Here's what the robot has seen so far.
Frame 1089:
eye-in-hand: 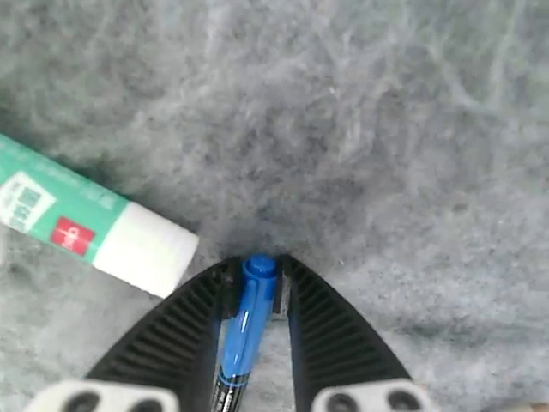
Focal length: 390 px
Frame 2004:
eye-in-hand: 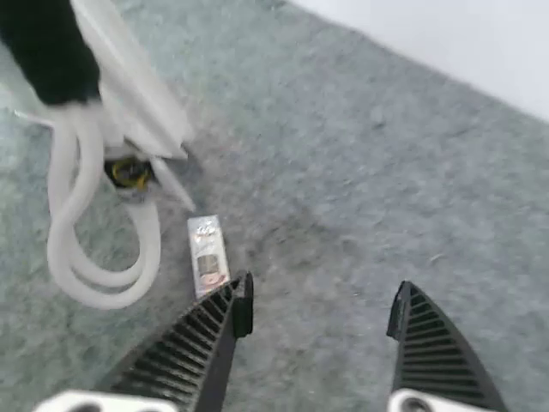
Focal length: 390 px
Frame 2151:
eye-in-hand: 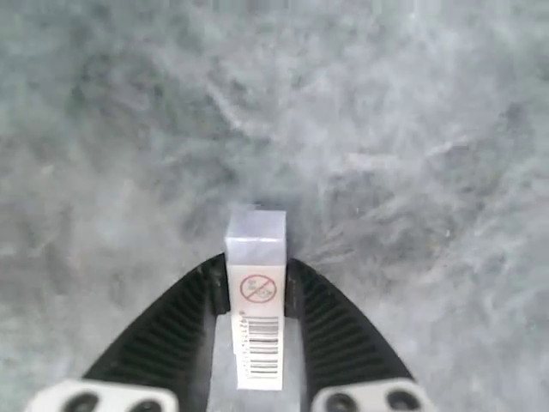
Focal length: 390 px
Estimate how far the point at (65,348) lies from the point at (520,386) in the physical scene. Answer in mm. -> Around 181 millimetres.
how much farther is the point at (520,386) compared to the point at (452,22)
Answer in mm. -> Around 55 millimetres.
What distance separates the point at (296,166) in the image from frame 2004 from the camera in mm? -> Around 272 millimetres.
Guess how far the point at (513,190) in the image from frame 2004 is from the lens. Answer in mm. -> Around 282 millimetres.
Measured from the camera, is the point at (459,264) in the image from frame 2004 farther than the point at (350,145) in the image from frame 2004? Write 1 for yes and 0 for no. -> 0
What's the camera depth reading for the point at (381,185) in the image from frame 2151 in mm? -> Around 120 millimetres.
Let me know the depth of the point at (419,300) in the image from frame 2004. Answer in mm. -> Around 113 millimetres.
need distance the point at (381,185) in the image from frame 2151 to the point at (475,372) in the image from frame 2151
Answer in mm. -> Around 89 millimetres.
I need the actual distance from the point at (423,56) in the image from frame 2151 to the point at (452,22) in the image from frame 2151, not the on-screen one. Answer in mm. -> Around 10 millimetres.
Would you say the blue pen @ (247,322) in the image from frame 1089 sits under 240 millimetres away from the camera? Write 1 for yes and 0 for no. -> 1
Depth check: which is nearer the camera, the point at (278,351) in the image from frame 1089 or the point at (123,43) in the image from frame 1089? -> The point at (123,43) in the image from frame 1089.
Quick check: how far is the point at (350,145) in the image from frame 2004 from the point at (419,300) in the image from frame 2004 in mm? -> Around 193 millimetres.
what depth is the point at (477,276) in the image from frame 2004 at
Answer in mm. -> Around 234 millimetres.
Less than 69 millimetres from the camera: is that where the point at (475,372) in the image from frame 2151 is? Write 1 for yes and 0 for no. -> 0
